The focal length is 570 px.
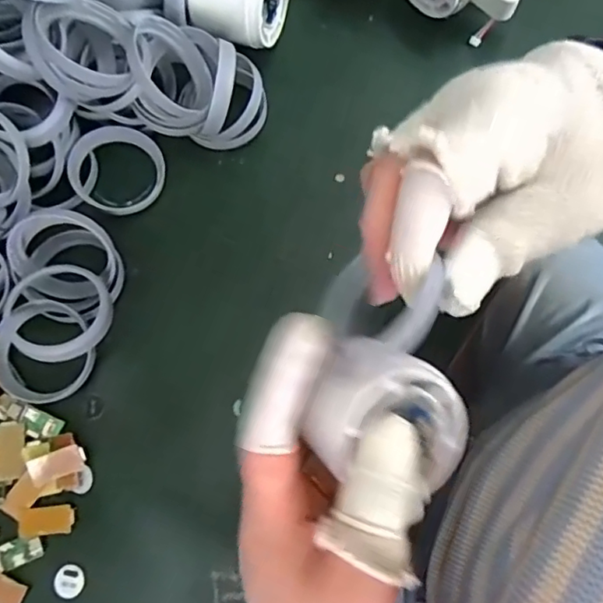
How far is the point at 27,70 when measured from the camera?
0.33 metres

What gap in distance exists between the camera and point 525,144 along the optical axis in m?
0.20

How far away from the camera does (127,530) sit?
0.33 metres

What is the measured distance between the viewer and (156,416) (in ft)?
1.15

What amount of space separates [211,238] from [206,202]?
0.03 meters

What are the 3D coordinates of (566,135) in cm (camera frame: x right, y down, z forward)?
(9.4, -5.9, 20.0)

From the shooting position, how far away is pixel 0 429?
0.34m

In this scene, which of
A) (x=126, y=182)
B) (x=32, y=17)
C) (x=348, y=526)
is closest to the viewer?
(x=348, y=526)

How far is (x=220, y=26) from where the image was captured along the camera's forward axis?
38.9 cm

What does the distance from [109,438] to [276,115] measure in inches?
9.23

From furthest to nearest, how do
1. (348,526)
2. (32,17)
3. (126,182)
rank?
(126,182) → (32,17) → (348,526)

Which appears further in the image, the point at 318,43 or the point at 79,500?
the point at 318,43

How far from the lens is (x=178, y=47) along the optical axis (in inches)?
14.58

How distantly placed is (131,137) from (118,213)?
54 mm

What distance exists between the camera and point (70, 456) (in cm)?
32.9

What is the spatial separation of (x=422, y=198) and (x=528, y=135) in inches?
1.69

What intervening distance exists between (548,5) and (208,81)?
252 mm

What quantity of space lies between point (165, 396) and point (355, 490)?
0.614 ft

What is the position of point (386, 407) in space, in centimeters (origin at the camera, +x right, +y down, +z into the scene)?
(3.2, 4.0, 21.6)

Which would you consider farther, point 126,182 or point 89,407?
point 126,182

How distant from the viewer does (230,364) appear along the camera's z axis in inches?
14.72

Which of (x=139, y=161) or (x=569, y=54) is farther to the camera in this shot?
(x=139, y=161)

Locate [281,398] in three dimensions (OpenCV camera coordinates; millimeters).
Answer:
(-7, 37, 218)
